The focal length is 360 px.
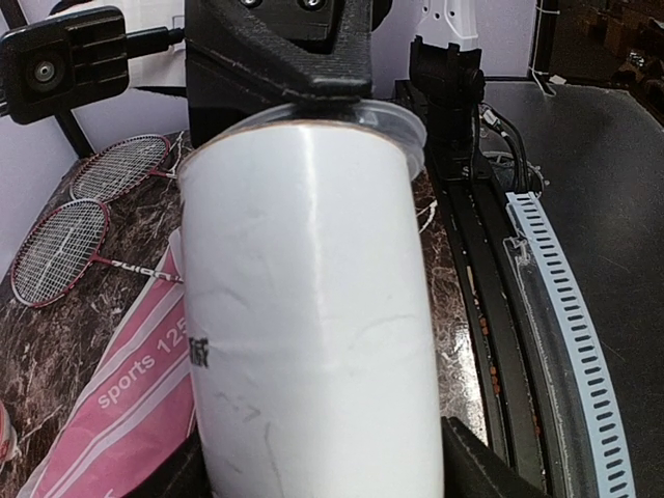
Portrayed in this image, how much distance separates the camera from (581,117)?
18.75 inches

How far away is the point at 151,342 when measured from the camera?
1.059ft

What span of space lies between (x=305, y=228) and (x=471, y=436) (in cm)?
6.7

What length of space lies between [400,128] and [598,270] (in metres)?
0.359

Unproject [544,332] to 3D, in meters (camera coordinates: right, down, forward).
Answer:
(0.200, 0.074, 0.275)

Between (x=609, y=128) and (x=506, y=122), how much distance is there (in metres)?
0.223

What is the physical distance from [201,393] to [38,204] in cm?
77.6

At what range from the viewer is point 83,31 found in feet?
0.287

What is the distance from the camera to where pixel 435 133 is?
17.24 inches

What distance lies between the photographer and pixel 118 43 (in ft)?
0.323

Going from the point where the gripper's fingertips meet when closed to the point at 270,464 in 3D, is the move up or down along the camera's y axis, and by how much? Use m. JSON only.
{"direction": "up", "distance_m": 0.016}

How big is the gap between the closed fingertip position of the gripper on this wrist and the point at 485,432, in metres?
0.208

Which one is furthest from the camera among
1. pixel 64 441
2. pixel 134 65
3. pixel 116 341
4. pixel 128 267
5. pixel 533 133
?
pixel 533 133

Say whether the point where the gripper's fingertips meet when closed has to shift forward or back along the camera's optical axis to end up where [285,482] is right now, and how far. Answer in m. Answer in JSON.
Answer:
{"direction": "back", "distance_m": 0.039}

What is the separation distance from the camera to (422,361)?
0.214ft

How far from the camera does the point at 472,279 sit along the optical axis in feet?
1.096

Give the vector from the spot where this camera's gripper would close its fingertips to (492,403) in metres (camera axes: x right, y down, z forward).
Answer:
(0.135, 0.070, 0.158)

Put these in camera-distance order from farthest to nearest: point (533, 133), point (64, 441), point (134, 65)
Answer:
point (533, 133) > point (64, 441) > point (134, 65)

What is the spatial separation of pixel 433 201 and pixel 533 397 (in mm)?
243

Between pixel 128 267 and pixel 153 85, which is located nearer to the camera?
pixel 153 85

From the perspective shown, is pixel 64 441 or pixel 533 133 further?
pixel 533 133

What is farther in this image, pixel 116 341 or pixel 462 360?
pixel 116 341

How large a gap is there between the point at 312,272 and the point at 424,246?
0.322 metres

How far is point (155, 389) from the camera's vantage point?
0.954 feet

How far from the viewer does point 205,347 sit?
63 mm

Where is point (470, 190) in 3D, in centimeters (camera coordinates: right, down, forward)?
(17.9, -7.3, 40.5)

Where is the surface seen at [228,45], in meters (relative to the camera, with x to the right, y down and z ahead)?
(-0.025, -0.055, 0.082)
